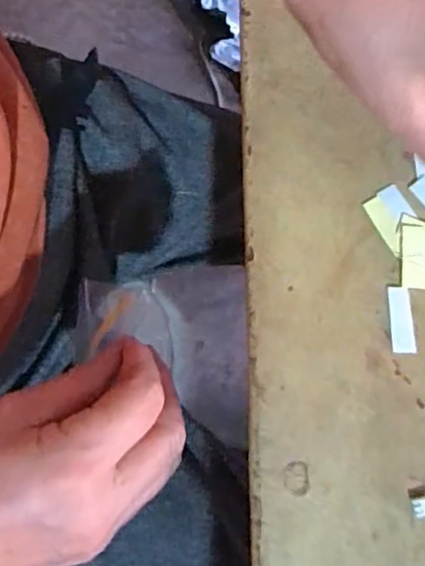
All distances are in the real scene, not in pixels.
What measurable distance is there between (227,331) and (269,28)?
0.754m

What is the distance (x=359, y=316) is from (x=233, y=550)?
28.6cm

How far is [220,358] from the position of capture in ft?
3.336

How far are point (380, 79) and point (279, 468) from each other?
0.168 m

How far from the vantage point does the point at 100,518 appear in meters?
0.253

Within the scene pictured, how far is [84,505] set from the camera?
24.7 cm

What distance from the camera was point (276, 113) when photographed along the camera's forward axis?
0.284 metres

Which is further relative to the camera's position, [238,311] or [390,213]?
[238,311]

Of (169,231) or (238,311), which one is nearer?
(169,231)

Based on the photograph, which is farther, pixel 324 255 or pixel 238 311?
pixel 238 311

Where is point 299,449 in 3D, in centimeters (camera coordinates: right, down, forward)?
(3.6, 6.6, 27.5)

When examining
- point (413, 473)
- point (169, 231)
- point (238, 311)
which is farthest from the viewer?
point (238, 311)

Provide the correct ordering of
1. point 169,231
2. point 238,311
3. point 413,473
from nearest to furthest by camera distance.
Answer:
1. point 413,473
2. point 169,231
3. point 238,311

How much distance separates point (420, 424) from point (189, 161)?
0.904ft

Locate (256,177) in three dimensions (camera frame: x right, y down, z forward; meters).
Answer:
(0.021, -0.052, 0.282)

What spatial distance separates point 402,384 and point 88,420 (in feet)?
0.444

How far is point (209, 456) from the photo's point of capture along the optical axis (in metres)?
0.533

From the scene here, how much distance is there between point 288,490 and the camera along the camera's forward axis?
0.275 meters

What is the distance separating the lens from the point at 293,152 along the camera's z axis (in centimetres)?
28.2

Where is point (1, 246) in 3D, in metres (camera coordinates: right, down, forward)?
(-0.121, -0.022, 0.339)

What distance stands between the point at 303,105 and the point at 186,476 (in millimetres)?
335

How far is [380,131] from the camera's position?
286 millimetres

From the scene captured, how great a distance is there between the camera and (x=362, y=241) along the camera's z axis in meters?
0.281
